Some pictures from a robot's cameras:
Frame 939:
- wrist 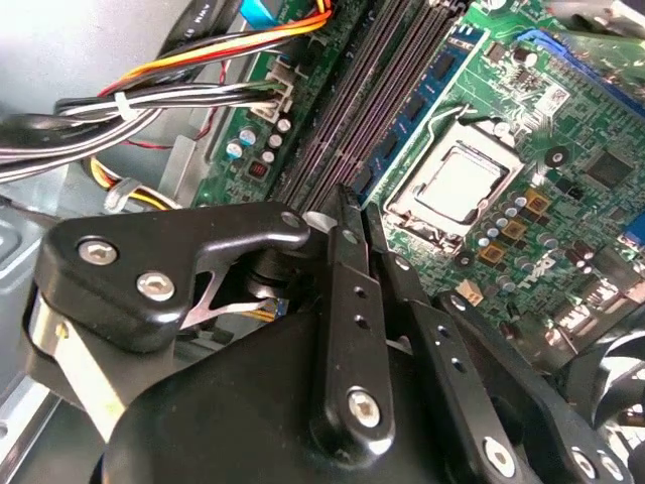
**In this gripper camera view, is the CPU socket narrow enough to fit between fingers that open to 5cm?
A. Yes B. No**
B

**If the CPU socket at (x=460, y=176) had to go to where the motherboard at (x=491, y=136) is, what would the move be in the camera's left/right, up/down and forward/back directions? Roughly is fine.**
Right: 1cm, up: 2cm, back: 1cm

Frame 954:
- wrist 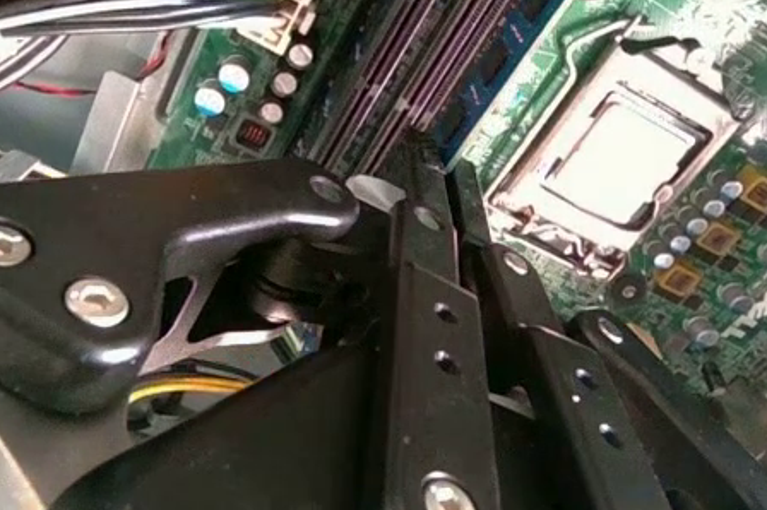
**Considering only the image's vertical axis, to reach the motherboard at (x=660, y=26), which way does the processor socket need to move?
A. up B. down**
A

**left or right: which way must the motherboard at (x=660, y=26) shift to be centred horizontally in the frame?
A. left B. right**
A

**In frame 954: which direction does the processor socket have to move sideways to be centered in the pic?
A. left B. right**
A

